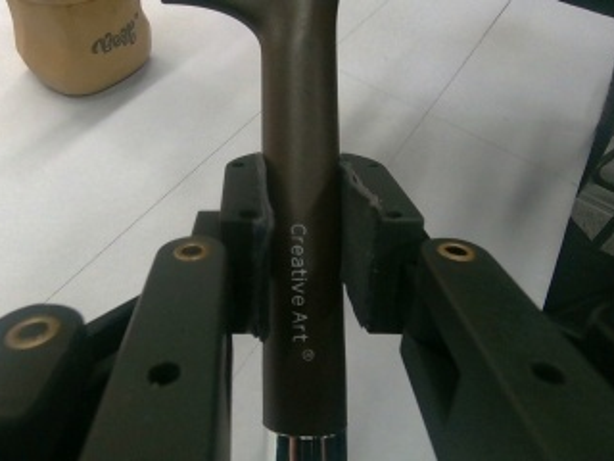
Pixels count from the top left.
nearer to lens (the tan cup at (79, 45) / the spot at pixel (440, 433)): The spot at pixel (440, 433).
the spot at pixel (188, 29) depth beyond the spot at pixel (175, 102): 0.050 m.
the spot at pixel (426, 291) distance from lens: 0.077 m.
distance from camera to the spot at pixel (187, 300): 0.065 m.
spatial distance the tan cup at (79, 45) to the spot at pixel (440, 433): 0.268 m.
